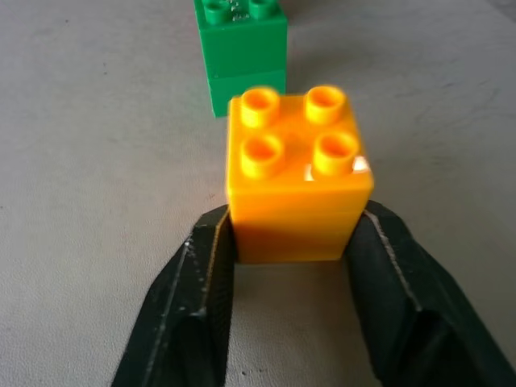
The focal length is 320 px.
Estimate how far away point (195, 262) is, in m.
0.068
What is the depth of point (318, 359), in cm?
7.9
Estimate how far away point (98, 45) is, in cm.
17.4
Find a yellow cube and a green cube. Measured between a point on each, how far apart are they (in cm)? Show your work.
Yellow cube: at (293, 185), depth ≈ 7.0 cm
Green cube: at (242, 48), depth ≈ 11.8 cm
Offset across the image ≈ 5.4 cm
Depth offset = 11.8 - 7.0 = 4.8 cm
Distance = sqrt(offset across the image^2 + depth offset^2) = sqrt(5.4^2 + 4.8^2) = 7.2 cm
